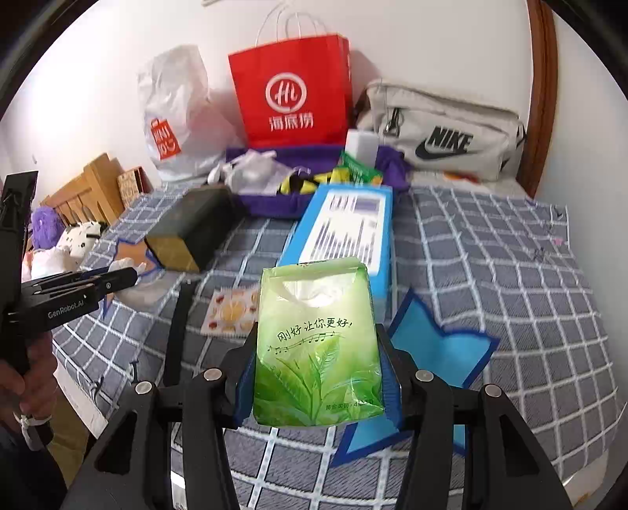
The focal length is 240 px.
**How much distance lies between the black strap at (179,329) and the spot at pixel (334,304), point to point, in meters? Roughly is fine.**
Approx. 0.20 meters

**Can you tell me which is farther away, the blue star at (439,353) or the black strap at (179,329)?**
The black strap

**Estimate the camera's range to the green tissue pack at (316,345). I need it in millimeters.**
Approx. 94 millimeters

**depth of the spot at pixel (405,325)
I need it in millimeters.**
Approx. 202 millimeters

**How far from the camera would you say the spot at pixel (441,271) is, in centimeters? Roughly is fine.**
Approx. 24 centimeters

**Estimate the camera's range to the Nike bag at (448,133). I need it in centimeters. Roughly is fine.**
Approx. 35 centimeters

